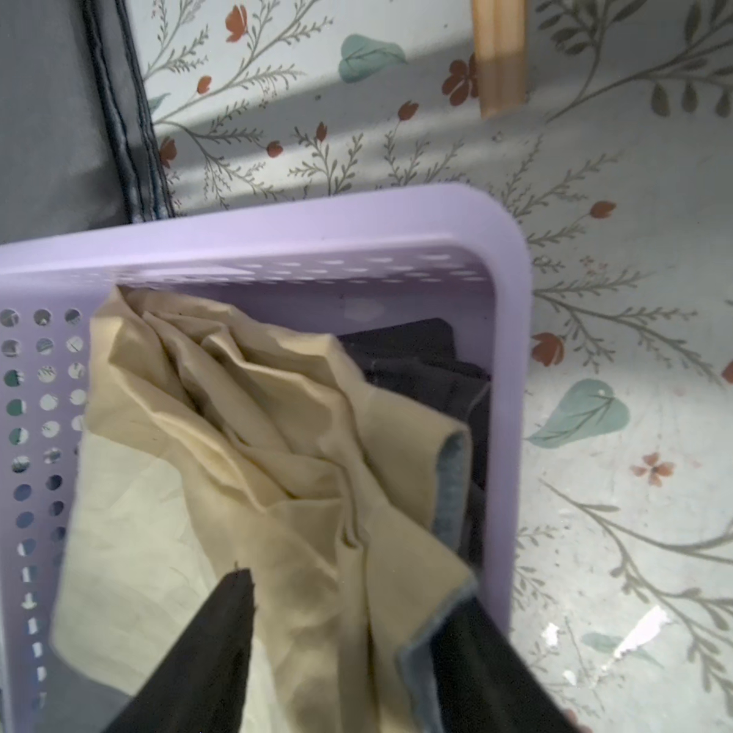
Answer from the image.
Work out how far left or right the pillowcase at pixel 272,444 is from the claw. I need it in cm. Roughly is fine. Around 3 cm to the left.
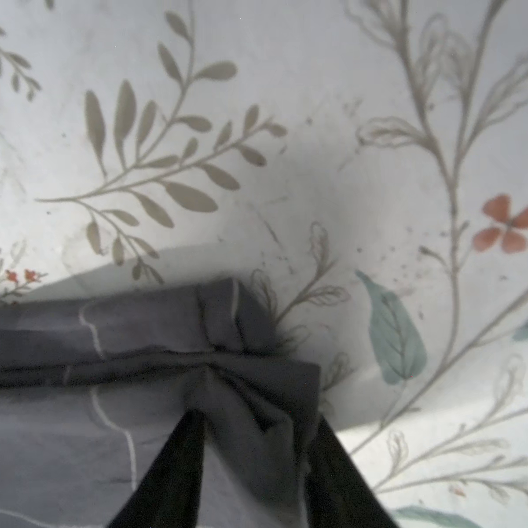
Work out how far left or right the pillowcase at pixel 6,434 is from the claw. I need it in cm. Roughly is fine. Around 9 cm to the left.
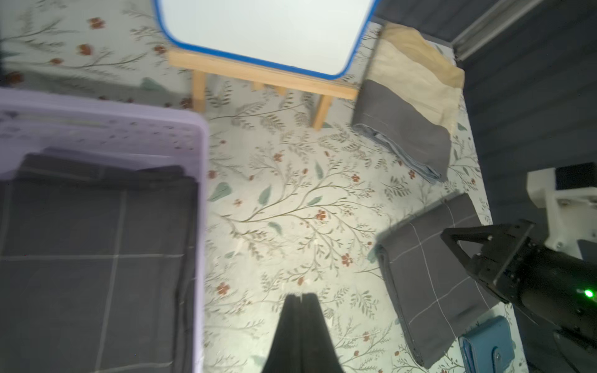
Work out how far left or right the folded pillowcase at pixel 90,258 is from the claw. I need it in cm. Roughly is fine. Around 21 cm to the left.
